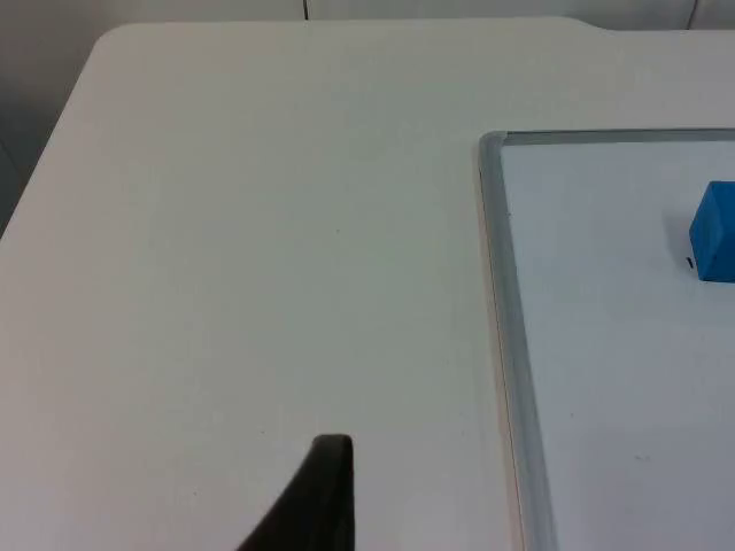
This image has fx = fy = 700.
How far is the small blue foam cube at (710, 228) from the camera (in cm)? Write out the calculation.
True size ≈ 6.6 cm
Endpoints: (710, 181), (710, 281)
Size in the image = 281 - 181 = 100 px
Distance from the camera = focal length · true size / size in the image = 700 · 6.6 / 100 = 46.2 cm
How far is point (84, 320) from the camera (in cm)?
47.3
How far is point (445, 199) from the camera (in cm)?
54.7
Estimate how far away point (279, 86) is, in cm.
64.9
